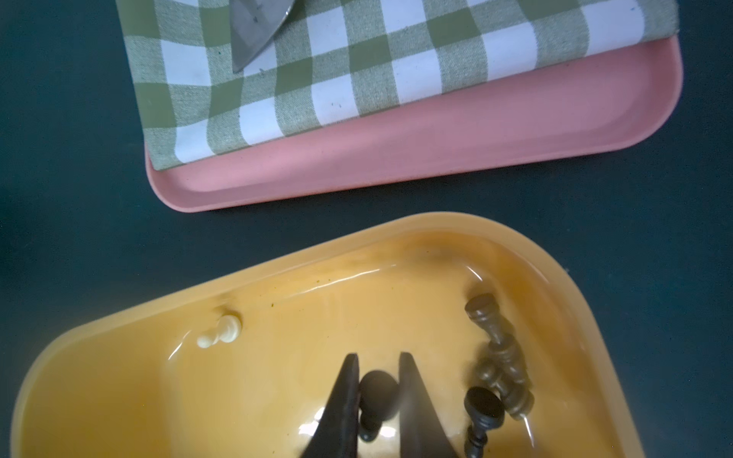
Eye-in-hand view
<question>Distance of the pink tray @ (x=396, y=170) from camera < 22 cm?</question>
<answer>yep</answer>
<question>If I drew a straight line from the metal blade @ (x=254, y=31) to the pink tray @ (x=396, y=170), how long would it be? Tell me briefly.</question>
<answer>Somewhere around 12.7 cm.</answer>
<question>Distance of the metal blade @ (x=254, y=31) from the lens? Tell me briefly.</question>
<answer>About 16.7 cm.</answer>
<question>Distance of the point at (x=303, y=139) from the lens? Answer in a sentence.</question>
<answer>The camera is 16.5 cm from the point at (x=303, y=139).</answer>
